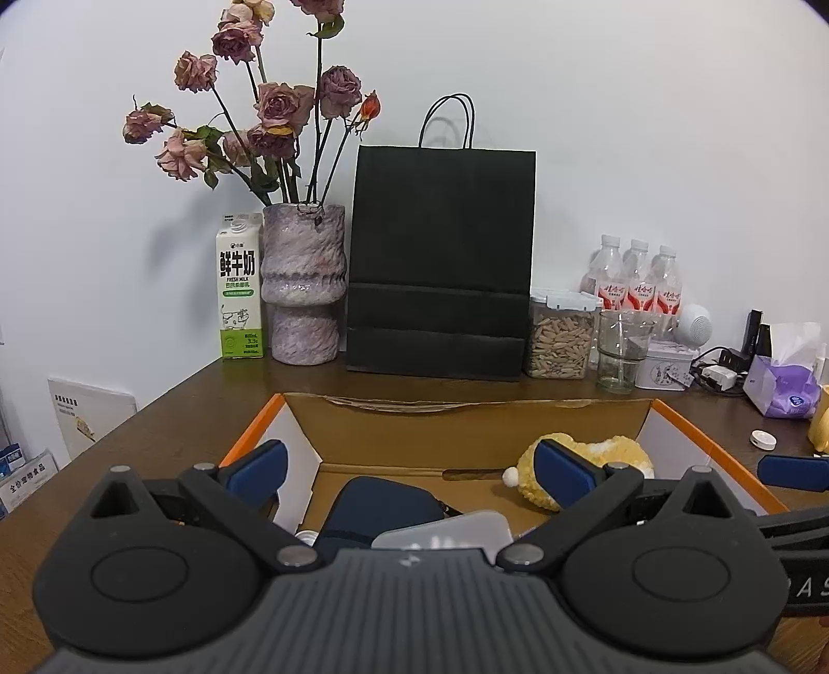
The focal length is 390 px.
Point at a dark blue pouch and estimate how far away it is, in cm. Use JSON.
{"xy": [384, 514], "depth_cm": 22.3}
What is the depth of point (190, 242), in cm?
66.1
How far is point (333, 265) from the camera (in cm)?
55.6
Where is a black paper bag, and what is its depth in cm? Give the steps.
Position in the image: (441, 260)
Edge pixels: (349, 260), (531, 266)
Span in pixels = √((531 - 349)² + (266 - 260)²) = 182 px
Real span ≈ 25.8 cm
Distance = focal length · real span / span in pixels = 390 · 25.8 / 182 = 55.3 cm
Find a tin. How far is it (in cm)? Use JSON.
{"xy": [666, 366], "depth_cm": 51.9}
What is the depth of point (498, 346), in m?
0.547
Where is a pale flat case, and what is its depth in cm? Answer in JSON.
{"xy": [446, 532], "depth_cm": 15.0}
